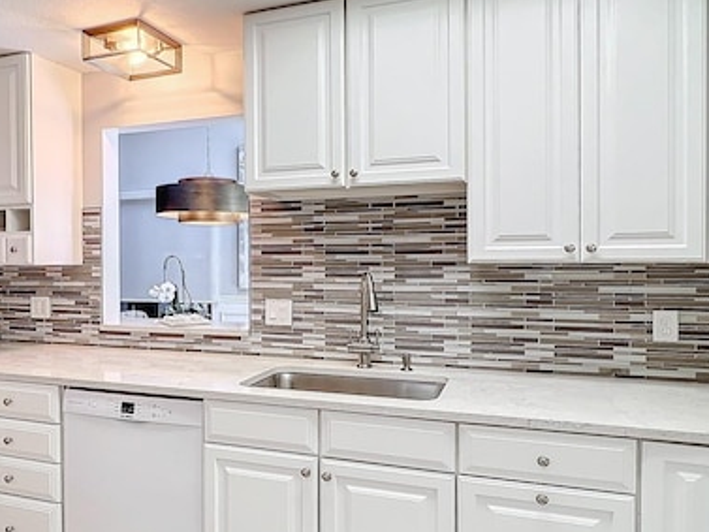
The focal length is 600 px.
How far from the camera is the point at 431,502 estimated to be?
1819 mm

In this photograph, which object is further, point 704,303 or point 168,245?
point 168,245

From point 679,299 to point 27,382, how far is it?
8.08ft

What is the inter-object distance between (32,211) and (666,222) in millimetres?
2625

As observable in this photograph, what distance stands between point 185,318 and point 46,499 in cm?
115

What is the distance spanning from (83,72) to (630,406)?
9.48 ft

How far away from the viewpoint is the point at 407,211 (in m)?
2.51

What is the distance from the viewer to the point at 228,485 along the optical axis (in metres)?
2.02

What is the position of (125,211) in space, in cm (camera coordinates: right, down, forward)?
(-249, -59, 637)

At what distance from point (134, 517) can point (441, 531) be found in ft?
3.72

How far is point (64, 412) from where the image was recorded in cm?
225

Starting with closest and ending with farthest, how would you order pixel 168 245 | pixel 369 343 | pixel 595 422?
pixel 595 422 → pixel 369 343 → pixel 168 245

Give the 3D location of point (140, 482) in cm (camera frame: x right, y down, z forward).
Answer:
(-79, 79, 215)

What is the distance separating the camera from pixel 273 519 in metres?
1.97

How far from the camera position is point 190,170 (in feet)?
19.8

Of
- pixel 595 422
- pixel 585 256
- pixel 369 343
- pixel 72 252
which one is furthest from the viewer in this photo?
pixel 72 252

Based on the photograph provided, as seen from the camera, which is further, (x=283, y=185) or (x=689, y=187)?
(x=283, y=185)

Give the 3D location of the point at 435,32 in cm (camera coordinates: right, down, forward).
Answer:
(28, -81, 211)

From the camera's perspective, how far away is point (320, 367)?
248cm

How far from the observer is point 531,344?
2350 mm

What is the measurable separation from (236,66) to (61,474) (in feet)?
6.20

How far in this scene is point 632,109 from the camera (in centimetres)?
192

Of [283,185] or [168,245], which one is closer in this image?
[283,185]
